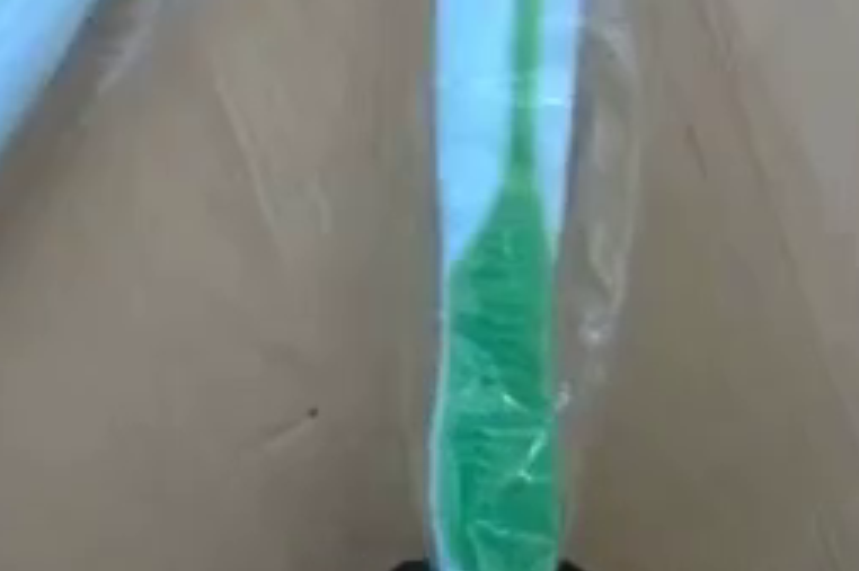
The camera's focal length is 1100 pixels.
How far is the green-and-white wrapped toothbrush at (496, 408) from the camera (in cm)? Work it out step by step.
Physical size ≈ 1.1 cm
Edge pixels: (431, 406), (560, 410)
Size in the image = √((560 − 431)² + (410 − 406)²) = 129 px
Depth = focal length × physical size ÷ size in the image = 1100 × 1.1 ÷ 129 = 9.4 cm
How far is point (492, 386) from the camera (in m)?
0.09
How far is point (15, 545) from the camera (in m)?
0.10
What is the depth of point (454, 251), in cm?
9.3
